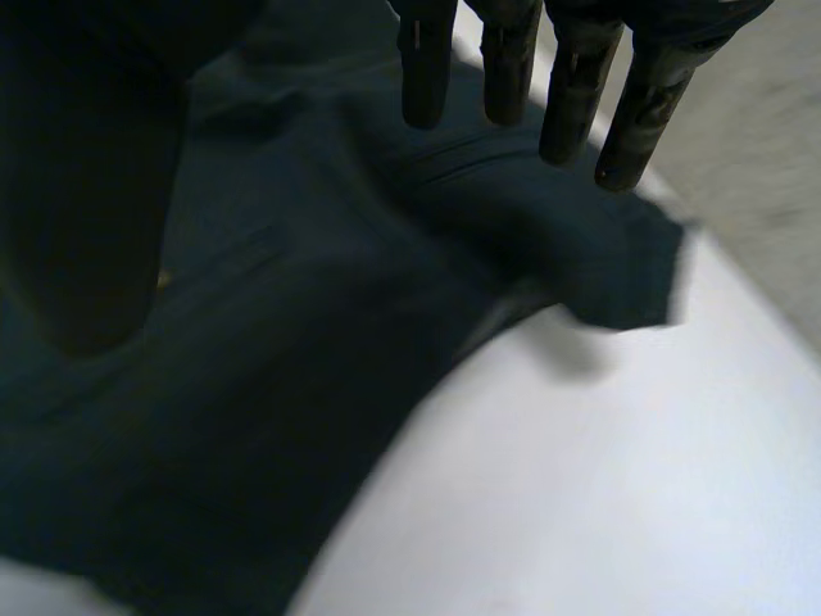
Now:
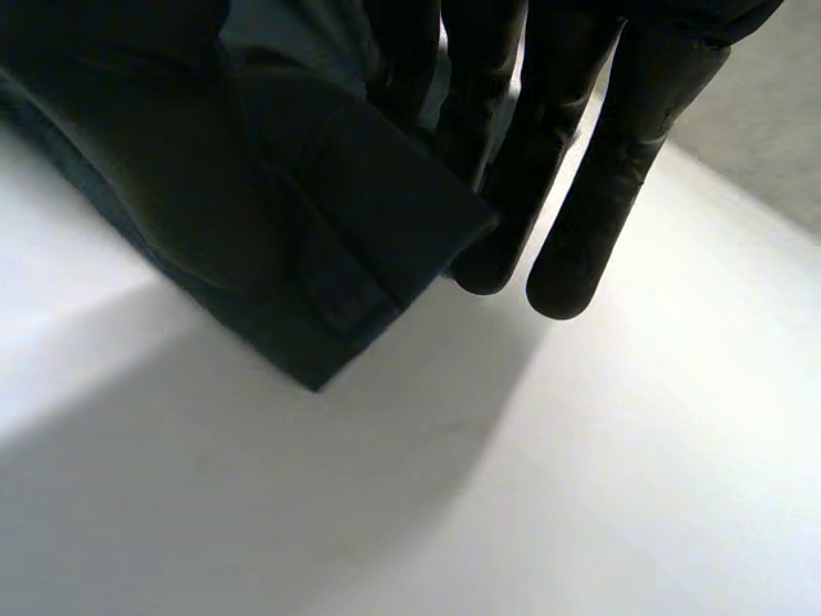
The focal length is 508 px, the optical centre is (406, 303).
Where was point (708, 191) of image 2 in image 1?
[809, 391]
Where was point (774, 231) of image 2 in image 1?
out of view
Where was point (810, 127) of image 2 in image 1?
out of view
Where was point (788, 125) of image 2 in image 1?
out of view
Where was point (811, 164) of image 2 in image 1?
out of view
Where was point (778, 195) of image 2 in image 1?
out of view
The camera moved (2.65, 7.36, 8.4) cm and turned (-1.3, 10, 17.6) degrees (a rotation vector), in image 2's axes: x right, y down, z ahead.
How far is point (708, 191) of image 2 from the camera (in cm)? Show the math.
In image 1: (809, 391)
Lens distortion: small
With the camera's turn undone = (809, 391) rotated by (1.3, -10, -17.6) degrees = (687, 271)
Shift in y = 271 - 191 = 80 px
Pixels from centre = 271 - 303 = -32 px
Depth = (focal length × move down - pixels from centre × move ahead) / shift = (508 × 7.36 - (-32) × 8.4) / 80 = (3738.88 - (-268.8)) / 80 = 4007.68 / 80 = 50.1 cm
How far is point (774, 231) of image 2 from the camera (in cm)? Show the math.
In image 1: out of view, so can't triangulate
Depth by eye ≈ 48.9 cm
